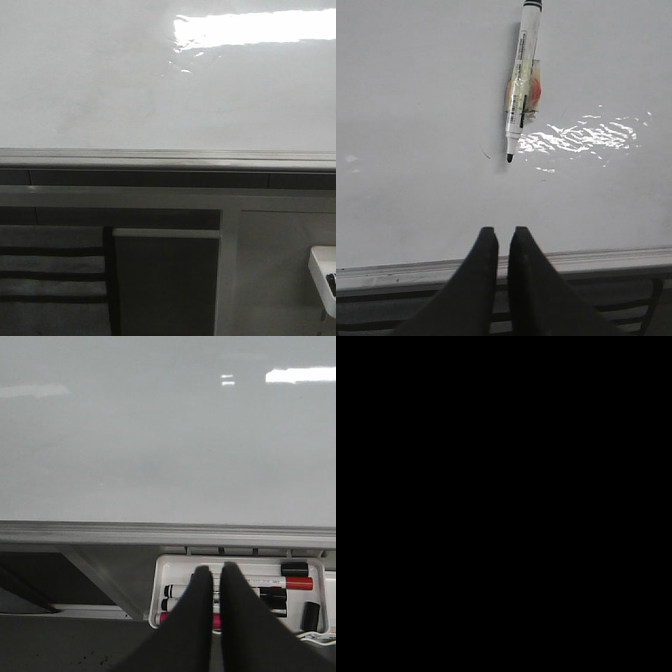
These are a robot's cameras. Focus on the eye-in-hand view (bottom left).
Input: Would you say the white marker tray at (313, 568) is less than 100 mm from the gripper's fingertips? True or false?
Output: false
